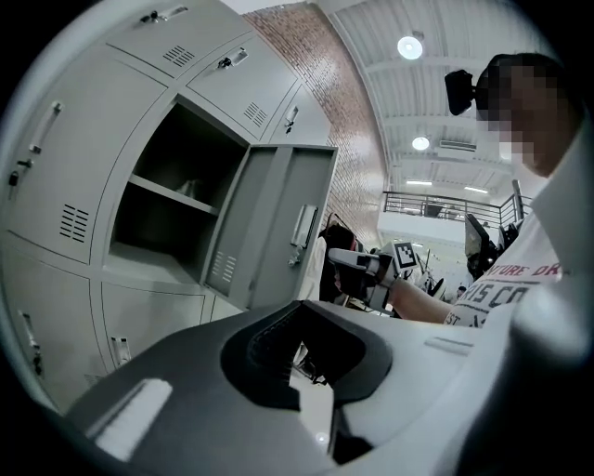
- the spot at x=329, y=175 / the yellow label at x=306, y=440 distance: not visible
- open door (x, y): x=277, y=222
